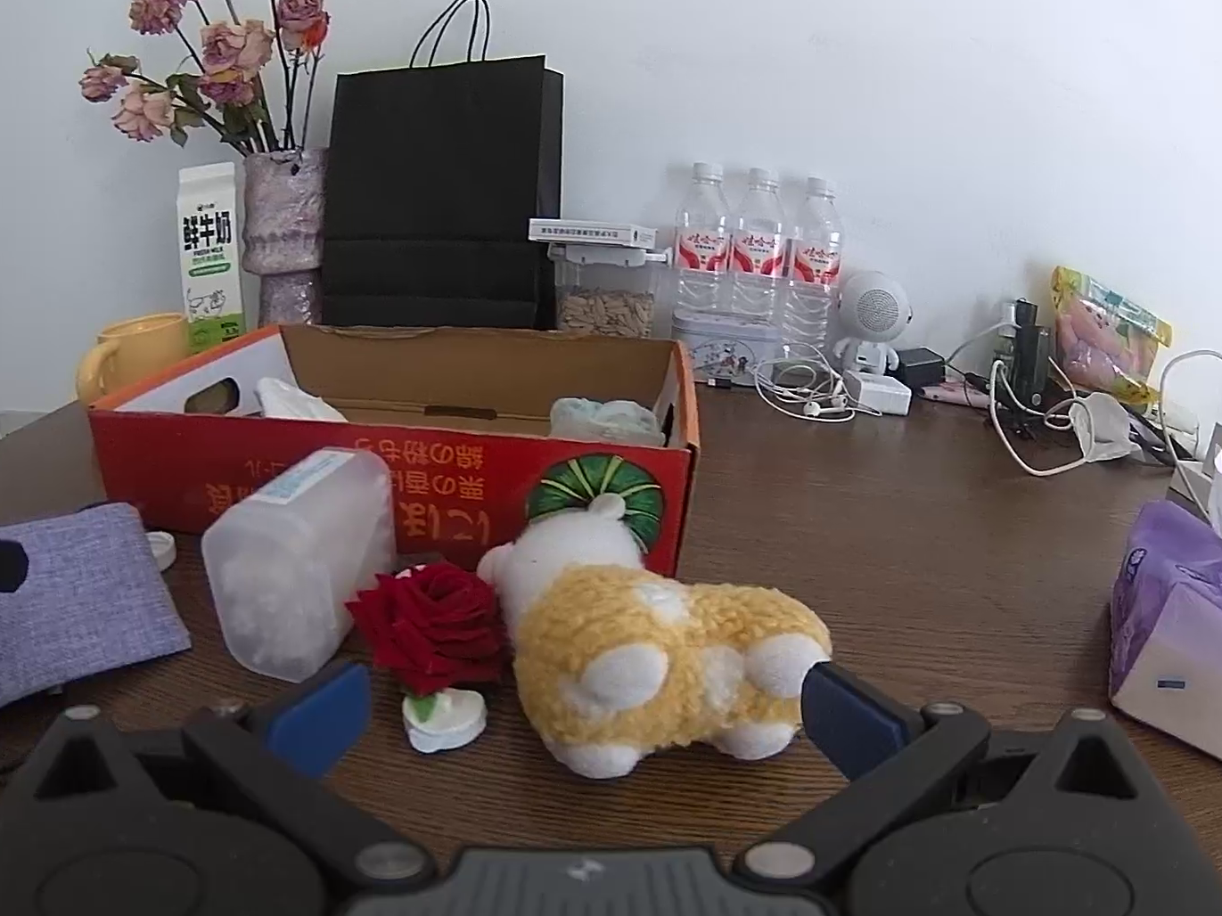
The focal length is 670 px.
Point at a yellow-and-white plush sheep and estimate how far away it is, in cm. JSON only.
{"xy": [628, 660], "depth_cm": 17.5}
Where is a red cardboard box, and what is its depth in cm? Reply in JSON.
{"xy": [455, 407], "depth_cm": 50.8}
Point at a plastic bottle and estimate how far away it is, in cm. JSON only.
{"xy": [811, 282], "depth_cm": 66.3}
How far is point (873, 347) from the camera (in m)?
0.684
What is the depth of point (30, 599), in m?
0.206
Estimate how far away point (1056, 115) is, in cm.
55.5
